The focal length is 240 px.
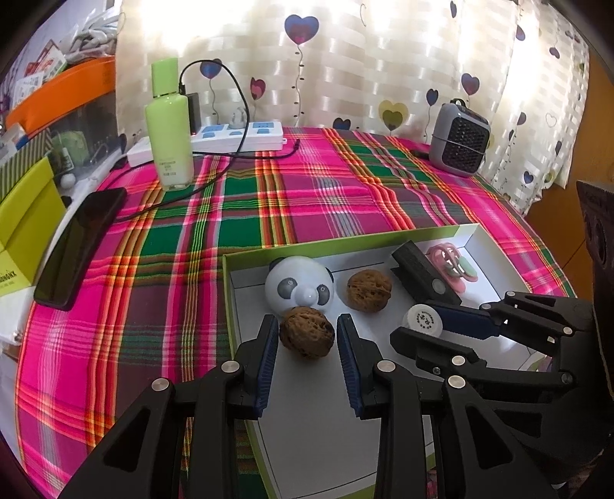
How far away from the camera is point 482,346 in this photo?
14.4cm

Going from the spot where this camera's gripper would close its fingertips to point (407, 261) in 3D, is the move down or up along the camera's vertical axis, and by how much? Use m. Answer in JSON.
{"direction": "up", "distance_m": 0.034}

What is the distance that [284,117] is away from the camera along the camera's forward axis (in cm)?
41.4

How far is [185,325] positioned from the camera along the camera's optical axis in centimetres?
13.9

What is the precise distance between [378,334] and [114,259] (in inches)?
8.99

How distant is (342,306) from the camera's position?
6.31 inches

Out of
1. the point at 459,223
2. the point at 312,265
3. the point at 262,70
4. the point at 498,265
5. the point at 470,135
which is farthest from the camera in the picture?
the point at 262,70

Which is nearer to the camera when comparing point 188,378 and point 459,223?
point 188,378

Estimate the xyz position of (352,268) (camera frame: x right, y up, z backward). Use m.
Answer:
(0.036, -0.006, -0.181)

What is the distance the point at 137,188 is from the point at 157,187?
0.108 feet

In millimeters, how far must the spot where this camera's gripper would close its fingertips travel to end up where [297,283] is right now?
24

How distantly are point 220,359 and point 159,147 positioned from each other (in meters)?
0.22

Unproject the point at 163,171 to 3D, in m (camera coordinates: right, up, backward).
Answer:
(-0.159, 0.100, -0.213)

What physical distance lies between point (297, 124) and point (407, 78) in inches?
10.93

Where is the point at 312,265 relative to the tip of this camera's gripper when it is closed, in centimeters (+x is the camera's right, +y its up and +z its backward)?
(0.4, 3.2, -1.6)

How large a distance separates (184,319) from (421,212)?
0.866 feet

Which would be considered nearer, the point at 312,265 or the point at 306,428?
the point at 306,428

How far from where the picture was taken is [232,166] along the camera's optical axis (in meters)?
0.28

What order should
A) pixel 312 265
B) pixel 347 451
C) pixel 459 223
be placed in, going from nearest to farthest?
pixel 347 451, pixel 312 265, pixel 459 223

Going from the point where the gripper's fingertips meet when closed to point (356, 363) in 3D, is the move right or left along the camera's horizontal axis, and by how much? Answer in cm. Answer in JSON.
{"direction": "right", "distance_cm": 1.9}

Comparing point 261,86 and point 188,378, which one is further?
point 261,86

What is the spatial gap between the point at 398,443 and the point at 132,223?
0.27 metres

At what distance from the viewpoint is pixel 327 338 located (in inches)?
4.69

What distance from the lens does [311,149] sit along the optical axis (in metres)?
0.34

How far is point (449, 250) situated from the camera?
0.18 meters

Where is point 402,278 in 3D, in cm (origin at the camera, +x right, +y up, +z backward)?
(7.2, -1.3, -16.6)

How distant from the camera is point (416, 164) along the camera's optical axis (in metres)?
0.36
